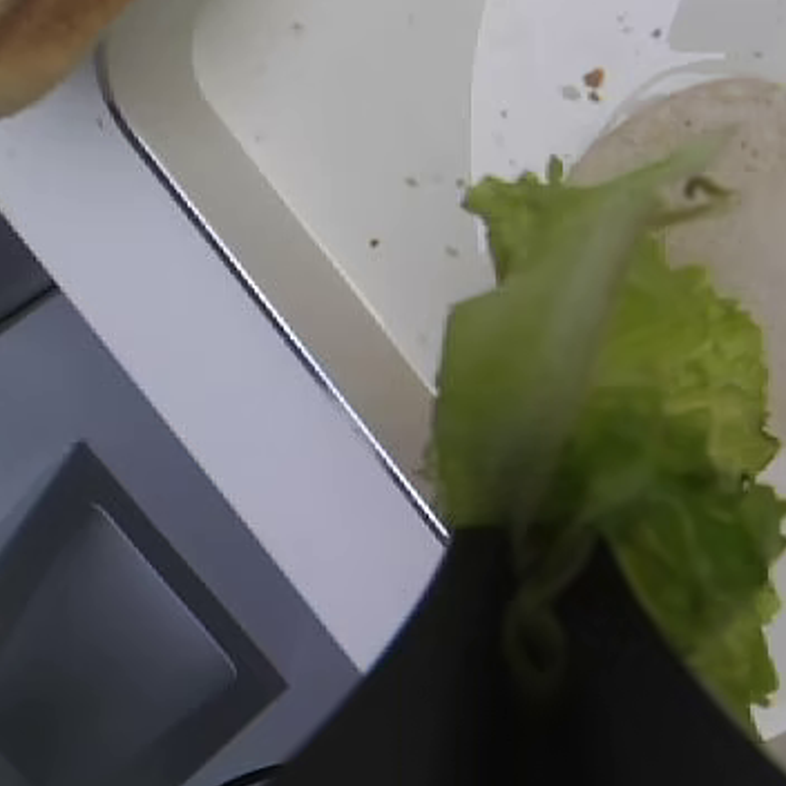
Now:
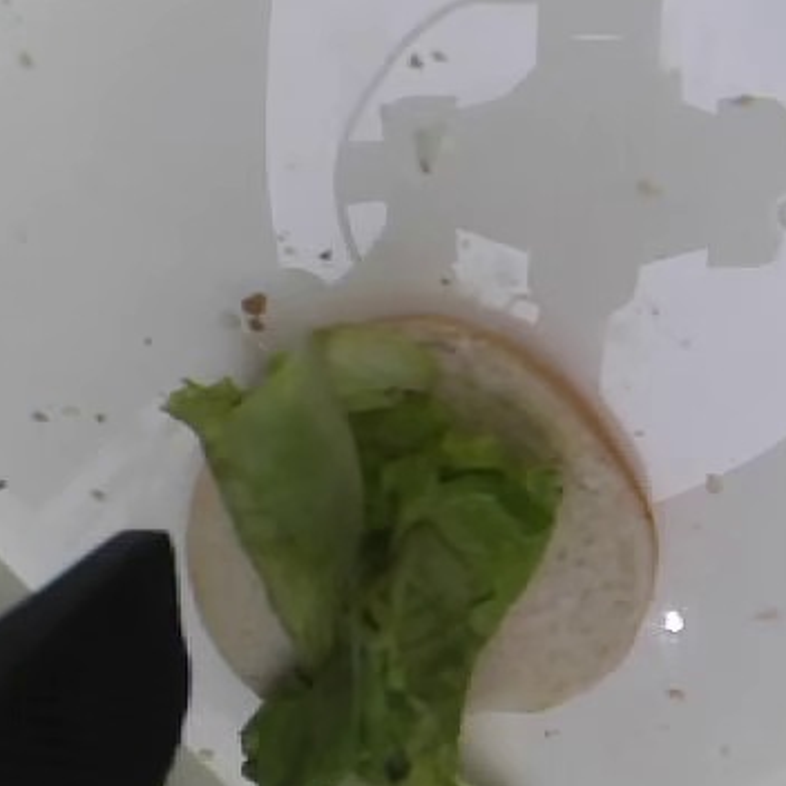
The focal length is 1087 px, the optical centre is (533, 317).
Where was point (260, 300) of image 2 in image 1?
[598, 74]
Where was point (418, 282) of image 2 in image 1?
[735, 54]
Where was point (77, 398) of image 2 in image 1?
[440, 165]
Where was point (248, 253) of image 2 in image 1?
[592, 31]
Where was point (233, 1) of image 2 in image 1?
out of view
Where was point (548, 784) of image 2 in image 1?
out of view
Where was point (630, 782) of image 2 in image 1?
out of view
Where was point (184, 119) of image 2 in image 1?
out of view
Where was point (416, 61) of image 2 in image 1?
out of view
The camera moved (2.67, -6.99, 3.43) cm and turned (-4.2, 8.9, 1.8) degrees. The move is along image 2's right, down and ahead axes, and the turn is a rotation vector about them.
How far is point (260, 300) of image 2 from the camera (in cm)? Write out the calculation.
Match in image 1: (598, 74)
Lens distortion: small
Corrected for the turn = (598, 74) rotated by (4.2, -8.9, -1.8) degrees = (419, -12)
Shift in y = -12 - 300 = -312 px
Pixels from centre = -12 - 317 = -329 px
Depth = (focal length * move down - pixels from centre * move ahead) / shift = (1087 * (-6.99) - (-329) * 3.43) / (-312) = (-7598.13 - (-1128.47)) / (-312) = -6469.66 / (-312) = 20.7 cm
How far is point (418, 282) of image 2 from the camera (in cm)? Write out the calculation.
Match in image 1: (735, 54)
Lens distortion: small
Corrected for the turn = (735, 54) rotated by (4.2, -8.9, -1.8) degrees = (557, -31)
Shift in y = -31 - 282 = -313 px
Pixels from centre = -31 - 317 = -348 px
Depth = (focal length * move down - pixels from centre * move ahead) / shift = (1087 * (-6.99) - (-348) * 3.43) / (-313) = (-7598.13 - (-1193.64)) / (-313) = -6404.49 / (-313) = 20.5 cm
